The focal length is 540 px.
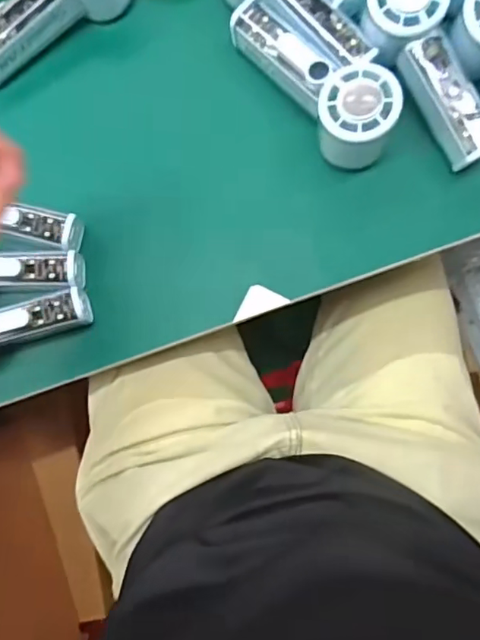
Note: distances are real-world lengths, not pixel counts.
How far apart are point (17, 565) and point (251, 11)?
0.795 meters

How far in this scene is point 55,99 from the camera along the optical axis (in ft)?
1.639

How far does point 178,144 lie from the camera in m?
0.530

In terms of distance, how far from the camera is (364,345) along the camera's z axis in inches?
22.59

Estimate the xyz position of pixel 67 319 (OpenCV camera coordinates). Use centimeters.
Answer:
(-14.0, 0.0, 43.2)

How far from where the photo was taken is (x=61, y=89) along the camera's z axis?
0.499 metres

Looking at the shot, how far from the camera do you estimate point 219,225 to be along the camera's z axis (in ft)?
1.782

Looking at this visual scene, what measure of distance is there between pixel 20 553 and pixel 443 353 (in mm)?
681

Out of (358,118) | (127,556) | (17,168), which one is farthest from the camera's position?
(127,556)

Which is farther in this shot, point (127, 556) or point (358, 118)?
point (127, 556)

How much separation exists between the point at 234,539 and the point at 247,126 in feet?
1.177

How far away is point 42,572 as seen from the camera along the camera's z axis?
2.665 feet

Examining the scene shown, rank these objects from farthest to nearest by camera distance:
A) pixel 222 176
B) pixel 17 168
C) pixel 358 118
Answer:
pixel 222 176
pixel 358 118
pixel 17 168

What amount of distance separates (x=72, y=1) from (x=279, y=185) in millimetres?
231

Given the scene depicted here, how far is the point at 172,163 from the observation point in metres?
0.535

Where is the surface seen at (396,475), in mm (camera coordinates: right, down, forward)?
(132, 132, 461)

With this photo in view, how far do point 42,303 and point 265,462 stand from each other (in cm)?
22.8

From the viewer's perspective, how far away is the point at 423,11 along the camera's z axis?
41.5 cm

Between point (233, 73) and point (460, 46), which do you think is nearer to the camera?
point (460, 46)

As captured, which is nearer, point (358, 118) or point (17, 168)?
point (17, 168)

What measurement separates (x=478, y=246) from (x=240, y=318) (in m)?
0.426

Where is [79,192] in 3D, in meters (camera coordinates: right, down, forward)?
(-0.158, -0.125, 0.532)

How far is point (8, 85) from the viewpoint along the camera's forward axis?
482 millimetres
